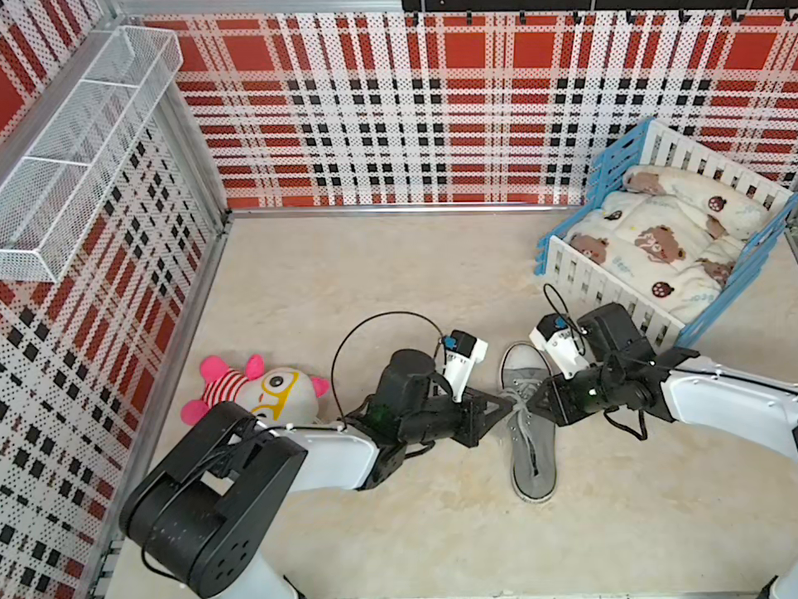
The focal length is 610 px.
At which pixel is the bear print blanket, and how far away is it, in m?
(682, 243), 1.037 m
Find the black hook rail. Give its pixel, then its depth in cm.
(468, 1), 89.5 cm
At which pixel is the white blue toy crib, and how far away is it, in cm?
(665, 227), 105.1 cm
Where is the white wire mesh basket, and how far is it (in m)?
(30, 229), 0.698 m
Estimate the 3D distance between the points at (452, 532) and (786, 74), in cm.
92.4
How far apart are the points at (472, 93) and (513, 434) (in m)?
0.597
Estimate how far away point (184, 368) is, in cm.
101.5
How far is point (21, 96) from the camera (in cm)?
75.3
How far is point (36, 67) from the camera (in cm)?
77.9
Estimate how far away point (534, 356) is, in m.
0.988
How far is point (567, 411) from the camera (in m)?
0.798
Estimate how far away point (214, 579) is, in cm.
45.5
